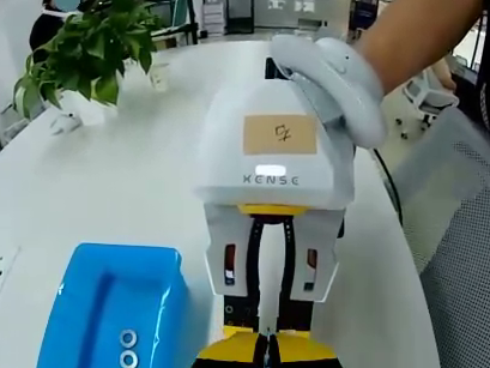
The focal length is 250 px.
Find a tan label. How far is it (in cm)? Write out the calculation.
Pixel: (268, 133)
Endpoints: (243, 134), (315, 134)
Apparent size = 315 - 243 = 72 px
Actual size ≈ 2.7 cm
Distance = focal length · actual size / apparent size = 250 · 2.7 / 72 = 9.4 cm
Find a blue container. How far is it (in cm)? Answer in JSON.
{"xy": [118, 289], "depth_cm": 23.2}
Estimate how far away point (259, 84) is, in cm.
9.5
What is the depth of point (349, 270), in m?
0.254
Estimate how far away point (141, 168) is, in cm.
37.9
